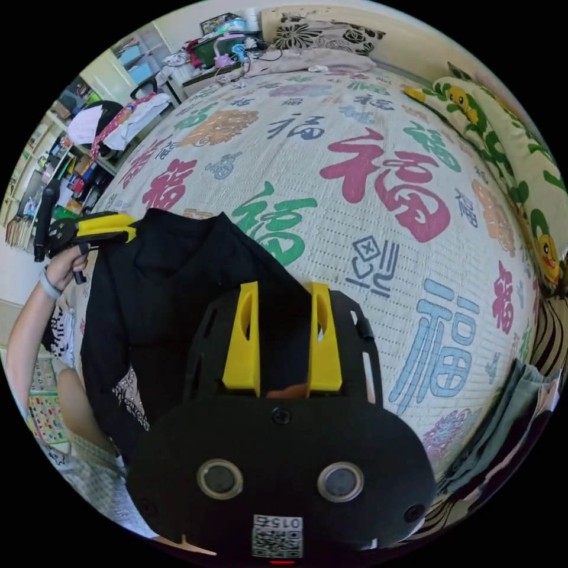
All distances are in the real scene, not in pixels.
The Euclidean distance from the spot at (251, 180) to the spot at (383, 323) measures 25.0 cm.
The vector from the spot at (171, 284) to the spot at (329, 374) has a length of 21.0 cm.
In camera coordinates, the spot at (179, 333) has a depth of 17.9 cm.
